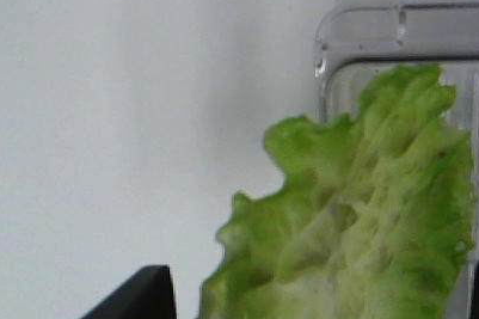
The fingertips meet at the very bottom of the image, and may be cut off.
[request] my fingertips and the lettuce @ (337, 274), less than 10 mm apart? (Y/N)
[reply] N.
